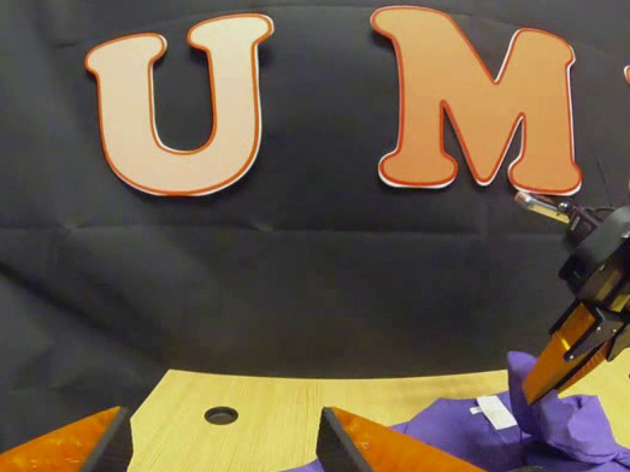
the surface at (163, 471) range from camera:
40.4 cm
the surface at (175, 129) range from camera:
56.7 cm
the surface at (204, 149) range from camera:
57.4 cm
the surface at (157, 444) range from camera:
46.2 cm
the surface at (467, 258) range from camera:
64.0 cm
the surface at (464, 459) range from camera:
46.4 cm
